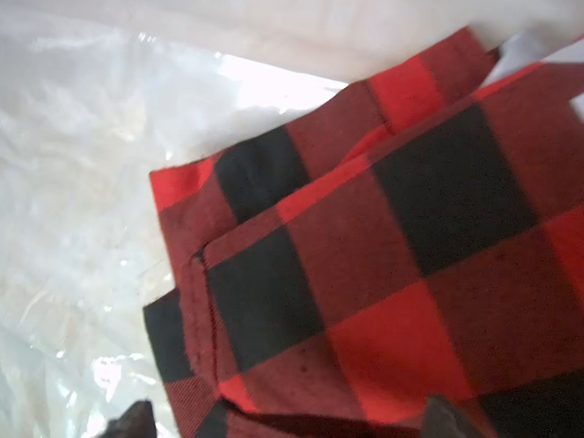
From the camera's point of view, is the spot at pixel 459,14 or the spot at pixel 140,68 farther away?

The spot at pixel 140,68

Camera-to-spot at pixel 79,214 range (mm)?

241 mm

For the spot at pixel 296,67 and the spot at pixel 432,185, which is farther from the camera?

The spot at pixel 296,67

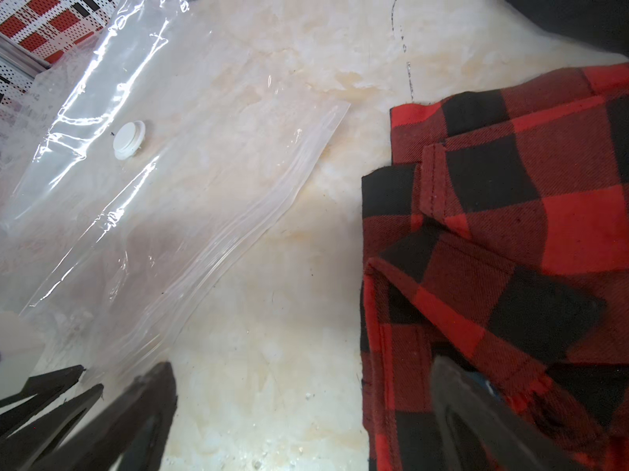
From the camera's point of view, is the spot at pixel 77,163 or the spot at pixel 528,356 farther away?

The spot at pixel 77,163

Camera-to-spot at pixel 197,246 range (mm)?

257 mm

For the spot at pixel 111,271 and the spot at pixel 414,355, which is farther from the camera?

The spot at pixel 111,271

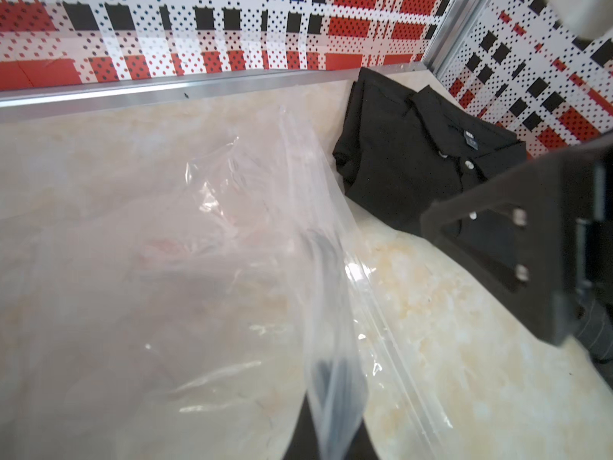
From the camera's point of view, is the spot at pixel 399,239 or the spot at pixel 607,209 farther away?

The spot at pixel 399,239

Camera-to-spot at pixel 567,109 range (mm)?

340 mm

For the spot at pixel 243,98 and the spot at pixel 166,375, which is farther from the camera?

The spot at pixel 243,98

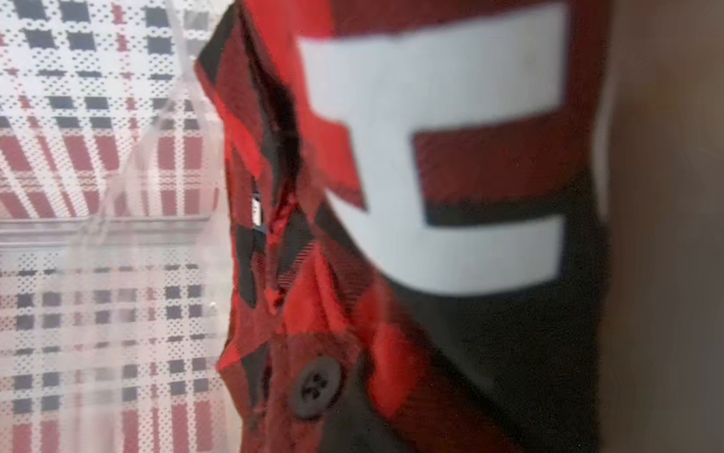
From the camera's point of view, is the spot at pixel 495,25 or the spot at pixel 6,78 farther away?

The spot at pixel 6,78

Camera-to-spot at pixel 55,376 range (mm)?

583 mm

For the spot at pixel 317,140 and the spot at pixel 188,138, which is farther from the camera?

The spot at pixel 188,138

